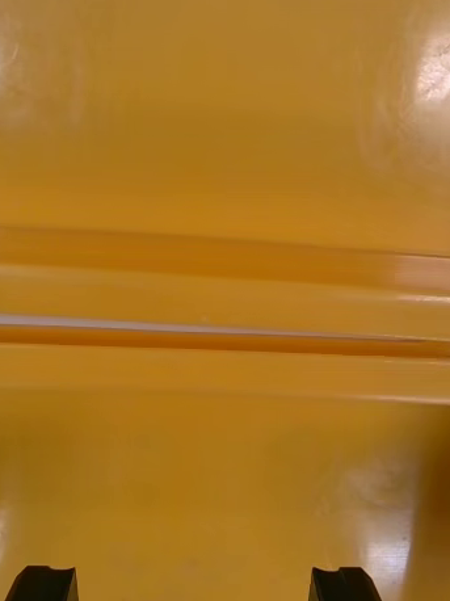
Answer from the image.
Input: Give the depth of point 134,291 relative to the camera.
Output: 147 millimetres
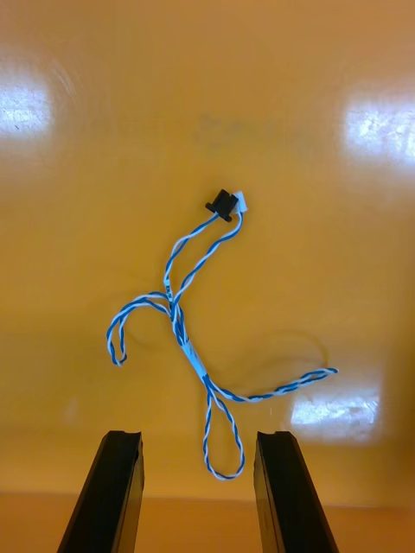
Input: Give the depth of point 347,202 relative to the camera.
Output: 149 millimetres
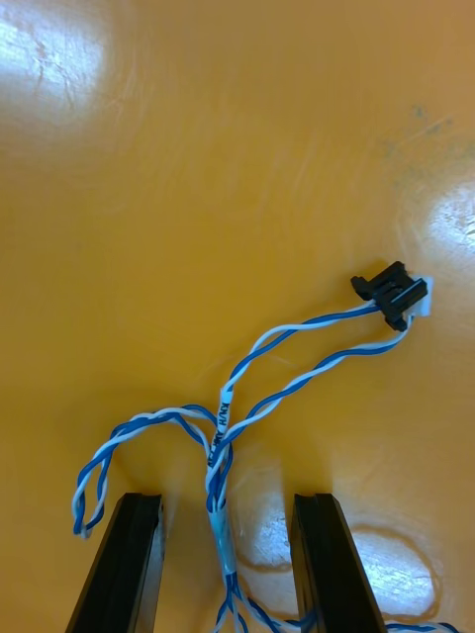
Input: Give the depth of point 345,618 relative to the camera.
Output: 68 millimetres
